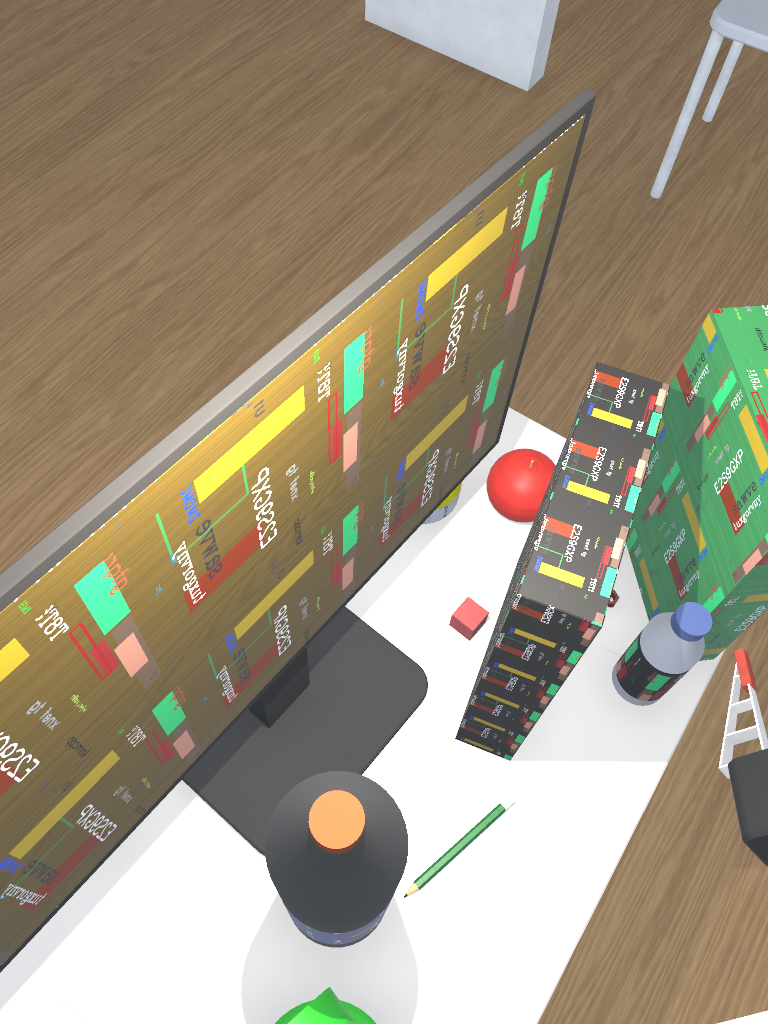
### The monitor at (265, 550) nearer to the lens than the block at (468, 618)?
yes

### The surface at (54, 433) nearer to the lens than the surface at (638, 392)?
no

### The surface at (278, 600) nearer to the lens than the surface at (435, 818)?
yes

